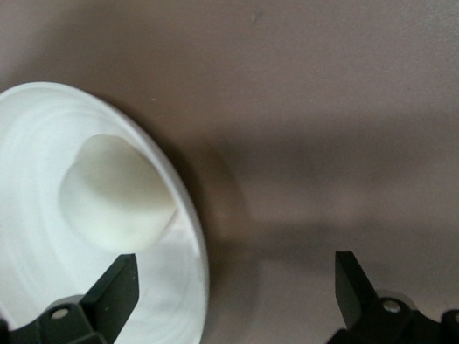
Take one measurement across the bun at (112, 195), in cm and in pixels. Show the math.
Physical size: about 6.5 cm
Edge pixels: (74, 163), (160, 236)
Size in the image = sqrt((160 - 74)^2 + (236 - 163)^2) = 113 px
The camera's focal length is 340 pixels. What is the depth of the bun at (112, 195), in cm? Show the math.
Distance from the camera = focal length * physical size / size in the image = 340 * 6.5 / 113 = 19.6 cm
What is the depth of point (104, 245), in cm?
18.6
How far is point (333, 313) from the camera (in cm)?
16.9
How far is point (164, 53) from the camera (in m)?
0.179
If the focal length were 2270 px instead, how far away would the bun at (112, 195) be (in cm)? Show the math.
Distance from the camera = focal length * physical size / size in the image = 2270 * 6.5 / 113 = 130.6 cm
